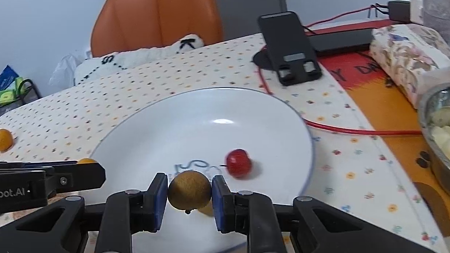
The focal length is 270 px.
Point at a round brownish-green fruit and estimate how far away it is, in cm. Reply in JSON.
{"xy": [190, 191], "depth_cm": 12.5}
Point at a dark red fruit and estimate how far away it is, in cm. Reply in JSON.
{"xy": [239, 164], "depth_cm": 22.4}
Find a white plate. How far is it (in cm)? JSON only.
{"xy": [190, 129], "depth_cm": 29.9}
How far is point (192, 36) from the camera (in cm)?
72.3
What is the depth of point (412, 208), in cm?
14.8
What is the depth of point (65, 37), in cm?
167.2
